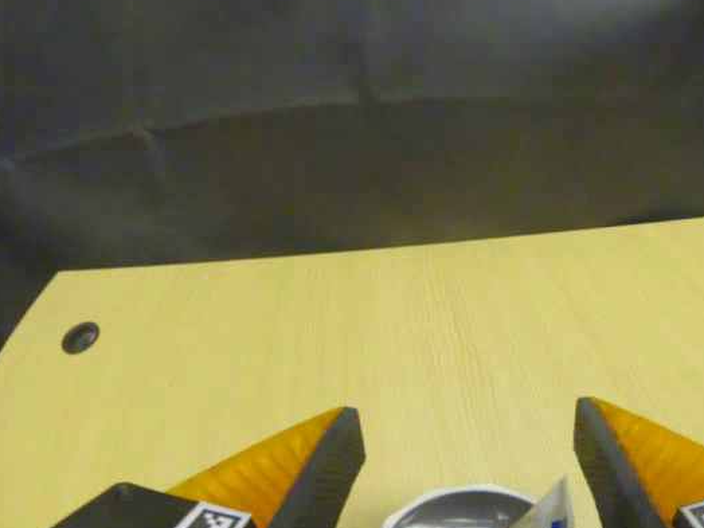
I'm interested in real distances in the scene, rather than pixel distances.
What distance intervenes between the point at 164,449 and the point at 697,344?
1.624 ft

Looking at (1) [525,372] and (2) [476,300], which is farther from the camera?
(2) [476,300]

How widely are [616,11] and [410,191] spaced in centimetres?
37.5

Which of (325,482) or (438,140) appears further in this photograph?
(438,140)

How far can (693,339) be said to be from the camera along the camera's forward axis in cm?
30.6

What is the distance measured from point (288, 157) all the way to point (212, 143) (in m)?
0.11

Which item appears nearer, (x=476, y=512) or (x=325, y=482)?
(x=325, y=482)

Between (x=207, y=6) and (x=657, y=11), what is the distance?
567 mm

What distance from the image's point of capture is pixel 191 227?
2.050 ft

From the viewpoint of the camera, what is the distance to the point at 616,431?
0.346 feet

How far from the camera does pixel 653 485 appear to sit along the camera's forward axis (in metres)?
0.07

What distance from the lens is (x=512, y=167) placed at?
0.50 meters

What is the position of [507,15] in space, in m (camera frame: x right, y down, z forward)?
(0.159, -0.322, 0.384)

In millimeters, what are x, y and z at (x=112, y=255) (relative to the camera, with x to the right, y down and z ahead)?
(-429, -5, 667)

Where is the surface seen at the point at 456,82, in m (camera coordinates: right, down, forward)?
(0.113, -0.241, 0.447)

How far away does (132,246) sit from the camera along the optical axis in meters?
0.66

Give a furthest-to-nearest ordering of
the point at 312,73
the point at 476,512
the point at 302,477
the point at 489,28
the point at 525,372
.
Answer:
the point at 312,73 → the point at 489,28 → the point at 525,372 → the point at 476,512 → the point at 302,477

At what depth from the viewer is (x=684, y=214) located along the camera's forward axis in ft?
1.62

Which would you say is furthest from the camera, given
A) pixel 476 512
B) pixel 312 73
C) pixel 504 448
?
pixel 312 73

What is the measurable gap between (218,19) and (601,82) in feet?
1.61

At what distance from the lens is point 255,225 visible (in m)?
0.60

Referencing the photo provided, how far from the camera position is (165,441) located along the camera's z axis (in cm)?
31.4

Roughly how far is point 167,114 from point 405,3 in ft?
1.15
